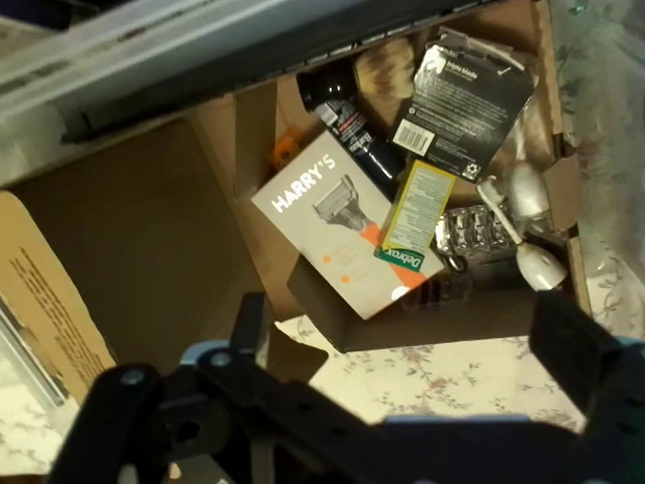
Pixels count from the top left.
Give an estimate of the overall length of the Debrox box at pixel (x=419, y=208).
A. 0.101 meters B. 0.048 meters
-> A.
Tell me how far into the scene the black packet sits, measured from the camera.
A. 0.098 meters B. 0.206 meters C. 0.907 meters D. 0.432 meters
-> D.
Would the Debrox box at pixel (x=419, y=208) go between two walls 0.08 meters apart?
A. No B. Yes
-> B.
If you measured straight from the open cardboard box at pixel (x=448, y=322) to the Debrox box at pixel (x=419, y=208) with a ruler, what would you get?
A. 0.229 meters B. 0.121 meters C. 0.824 meters D. 0.434 meters
-> B.
The brush vs the open cardboard box at pixel (x=448, y=322), which is nearer the lens?
A. the open cardboard box B. the brush
-> B.
